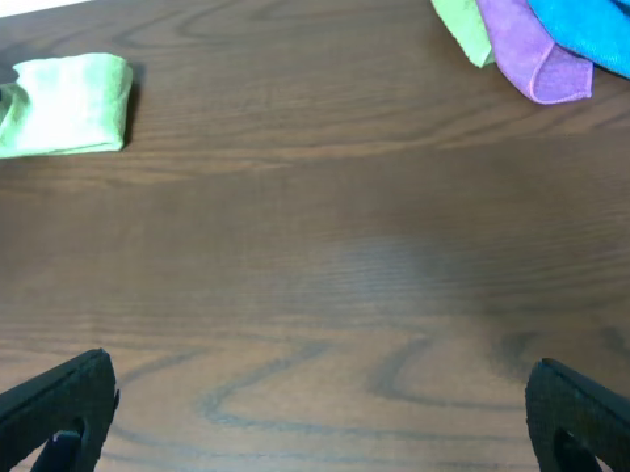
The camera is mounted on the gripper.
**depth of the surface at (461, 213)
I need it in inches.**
14.7 in from the camera.

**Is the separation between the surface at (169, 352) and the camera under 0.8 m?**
Yes.

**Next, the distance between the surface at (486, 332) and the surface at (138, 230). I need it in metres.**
I get 0.334 m.

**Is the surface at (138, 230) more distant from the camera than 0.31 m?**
Yes.

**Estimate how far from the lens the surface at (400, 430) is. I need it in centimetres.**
Approximately 30.7 cm.

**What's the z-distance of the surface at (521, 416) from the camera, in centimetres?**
I'd say 29.7 cm.

